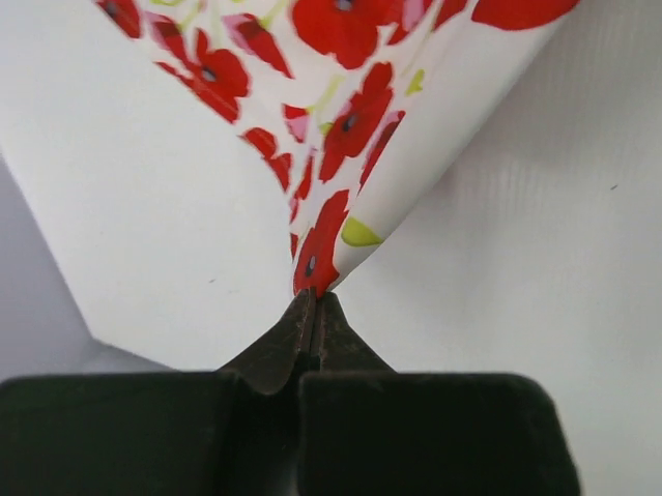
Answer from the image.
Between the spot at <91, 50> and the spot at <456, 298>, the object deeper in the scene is the spot at <91, 50>.
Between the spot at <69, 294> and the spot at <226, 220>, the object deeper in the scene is the spot at <69, 294>.
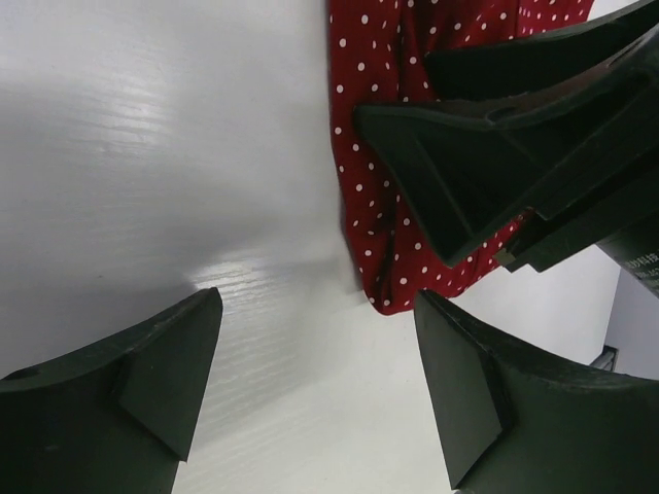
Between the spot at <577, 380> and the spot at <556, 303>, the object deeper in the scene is the spot at <556, 303>.
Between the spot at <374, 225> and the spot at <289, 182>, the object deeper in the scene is the spot at <374, 225>.
